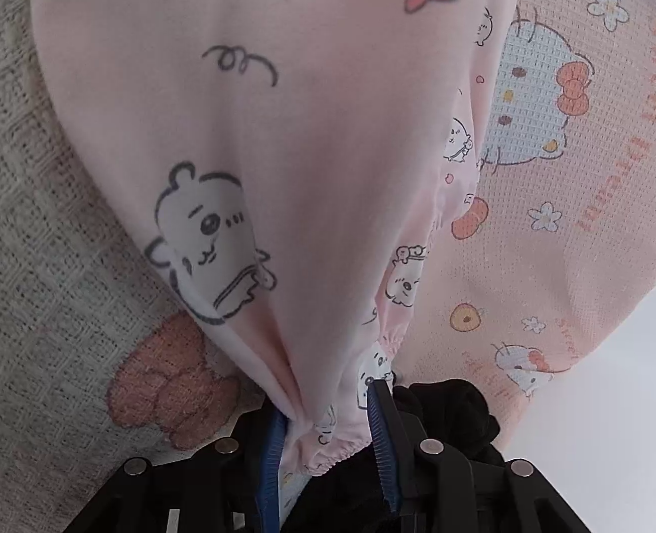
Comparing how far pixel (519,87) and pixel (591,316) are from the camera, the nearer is pixel (519,87).
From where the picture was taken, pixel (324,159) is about 2.7 in away.
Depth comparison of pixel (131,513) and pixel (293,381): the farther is pixel (293,381).
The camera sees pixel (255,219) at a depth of 2.9 in.
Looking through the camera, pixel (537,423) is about 19.9 in away.
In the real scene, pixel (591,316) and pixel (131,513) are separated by 25.0 in, point to point.
